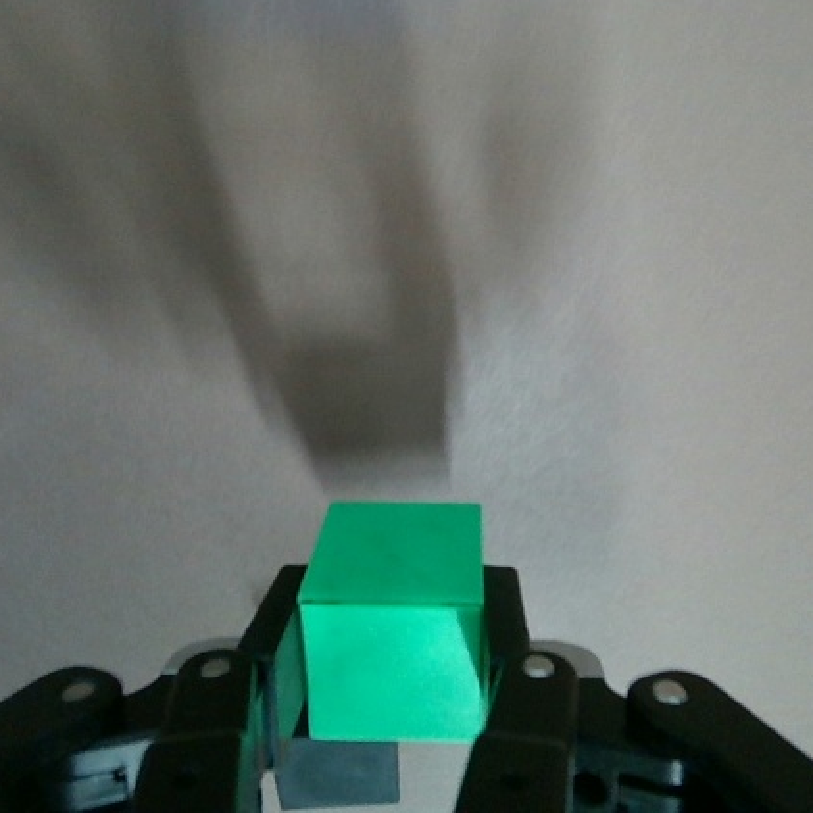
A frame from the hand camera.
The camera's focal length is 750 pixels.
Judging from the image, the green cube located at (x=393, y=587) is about 2 inches long.
